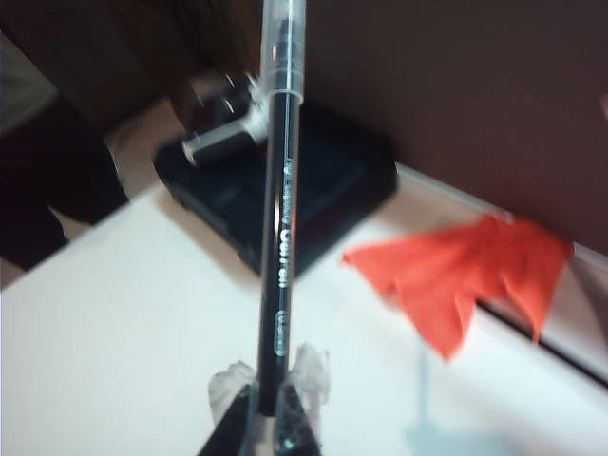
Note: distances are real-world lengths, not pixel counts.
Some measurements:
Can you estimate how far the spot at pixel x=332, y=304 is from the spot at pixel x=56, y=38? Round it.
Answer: approx. 255 centimeters
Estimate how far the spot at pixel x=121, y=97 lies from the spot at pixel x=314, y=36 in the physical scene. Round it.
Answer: approx. 249 centimeters
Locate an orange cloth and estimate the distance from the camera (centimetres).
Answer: x=467, y=275, 54 centimeters
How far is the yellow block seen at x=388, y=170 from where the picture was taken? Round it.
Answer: I can't see the yellow block here.
